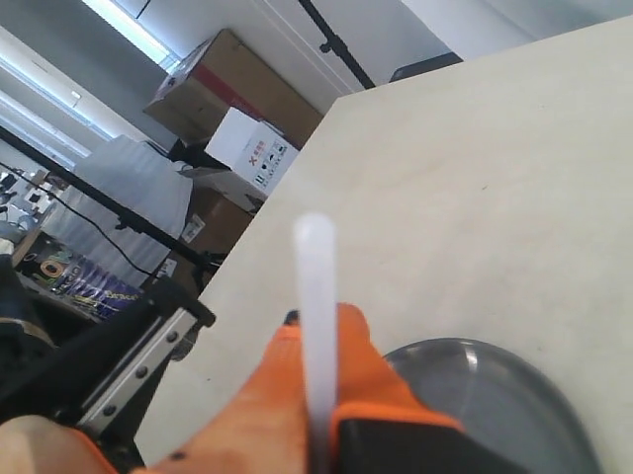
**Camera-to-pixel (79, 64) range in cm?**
315.2

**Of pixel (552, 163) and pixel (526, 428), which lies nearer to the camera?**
pixel (526, 428)

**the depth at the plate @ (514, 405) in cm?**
32.7

